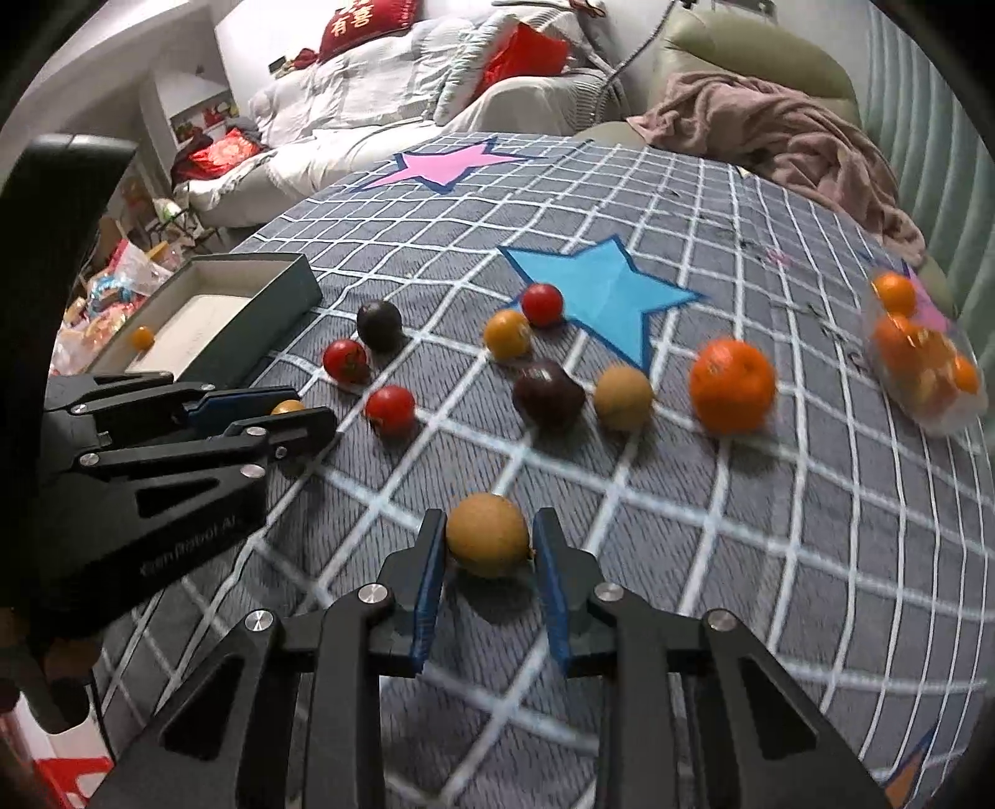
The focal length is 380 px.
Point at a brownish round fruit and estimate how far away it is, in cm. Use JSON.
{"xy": [485, 526], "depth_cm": 10.5}
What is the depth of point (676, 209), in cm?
26.7
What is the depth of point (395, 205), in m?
0.321
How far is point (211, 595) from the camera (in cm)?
12.2
